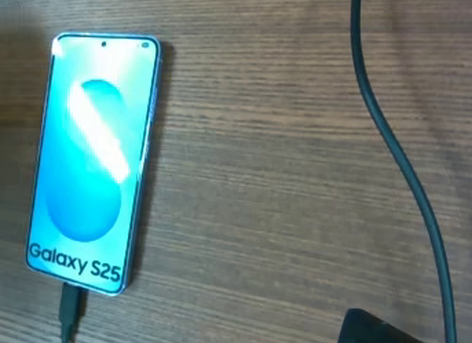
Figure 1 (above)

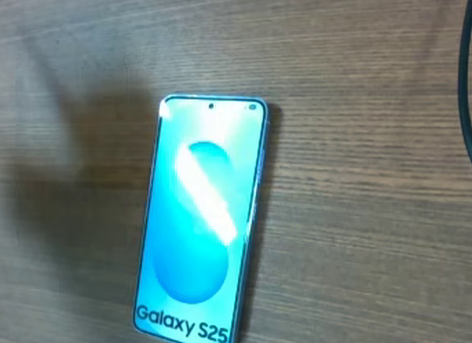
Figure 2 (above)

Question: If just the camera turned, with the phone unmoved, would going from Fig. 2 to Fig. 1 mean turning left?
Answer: No

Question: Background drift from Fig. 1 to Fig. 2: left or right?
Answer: Right

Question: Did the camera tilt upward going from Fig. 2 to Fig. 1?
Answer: No

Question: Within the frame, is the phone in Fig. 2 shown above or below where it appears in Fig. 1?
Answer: Below

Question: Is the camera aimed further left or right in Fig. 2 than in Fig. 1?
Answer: Left

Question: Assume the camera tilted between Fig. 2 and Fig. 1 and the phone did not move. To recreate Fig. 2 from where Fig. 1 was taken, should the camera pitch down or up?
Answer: Up

